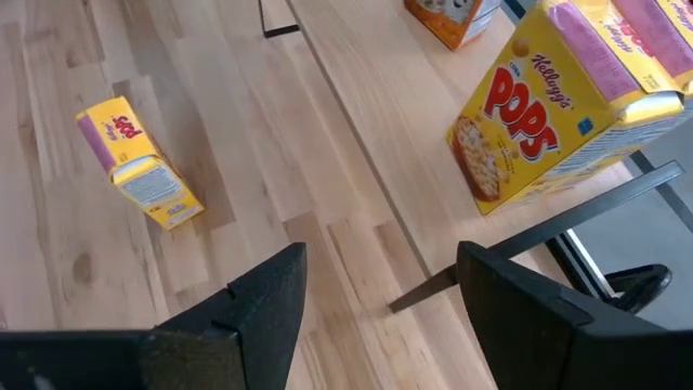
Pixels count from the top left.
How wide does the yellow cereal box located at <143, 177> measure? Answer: It's about 4.0 cm across.
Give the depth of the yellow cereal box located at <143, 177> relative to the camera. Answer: Around 27.5 cm.
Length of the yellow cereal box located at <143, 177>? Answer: It's about 13.3 cm long.
